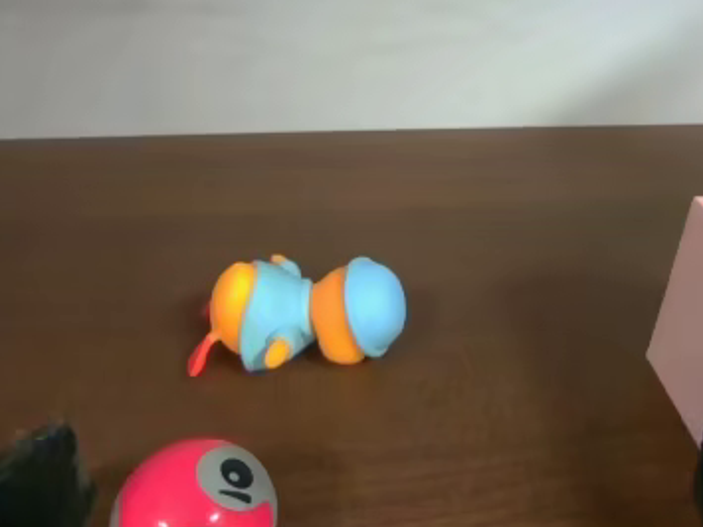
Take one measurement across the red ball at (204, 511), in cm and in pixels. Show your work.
Physical size: about 5.5 cm
Endpoints: (113, 511), (276, 511)
Size in the image = 276 - 113 = 163 px
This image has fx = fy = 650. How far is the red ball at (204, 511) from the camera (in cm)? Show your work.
Depth = focal length * physical size / size in the image = 650 * 5.5 / 163 = 21.9 cm
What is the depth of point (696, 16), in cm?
60.6
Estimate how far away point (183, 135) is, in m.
0.61
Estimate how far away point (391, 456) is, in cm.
30.1
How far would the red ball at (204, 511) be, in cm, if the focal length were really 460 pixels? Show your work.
Depth = focal length * physical size / size in the image = 460 * 5.5 / 163 = 15.5 cm
